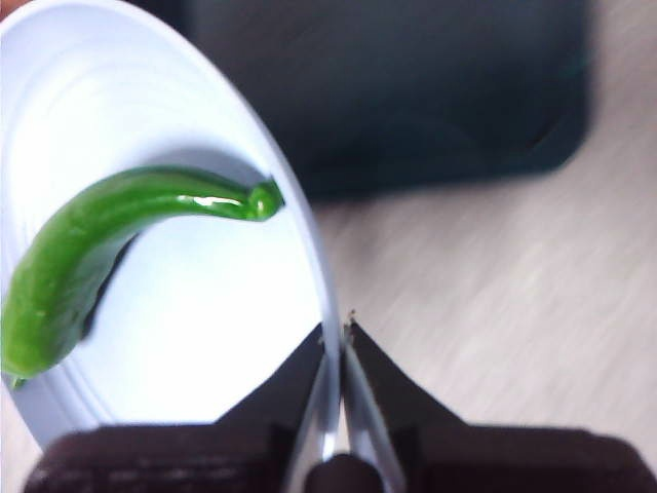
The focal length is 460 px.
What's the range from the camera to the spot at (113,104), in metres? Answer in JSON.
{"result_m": 0.16}
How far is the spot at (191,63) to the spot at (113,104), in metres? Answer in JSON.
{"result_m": 0.05}
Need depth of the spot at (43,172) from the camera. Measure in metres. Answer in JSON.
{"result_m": 0.18}
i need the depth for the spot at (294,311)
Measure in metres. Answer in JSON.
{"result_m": 0.14}
